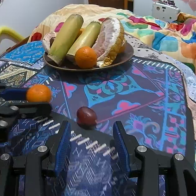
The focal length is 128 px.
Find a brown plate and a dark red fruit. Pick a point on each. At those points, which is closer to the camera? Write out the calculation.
Brown plate: at (127, 54), depth ≈ 23.9 cm
Dark red fruit: at (86, 115), depth ≈ 14.2 cm
Depths: 14.2 < 23.9
Closer to the camera: dark red fruit
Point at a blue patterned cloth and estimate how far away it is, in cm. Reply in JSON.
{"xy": [146, 91], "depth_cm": 18.4}
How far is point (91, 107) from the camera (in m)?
0.17
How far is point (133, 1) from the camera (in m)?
1.50
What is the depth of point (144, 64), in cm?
24.0
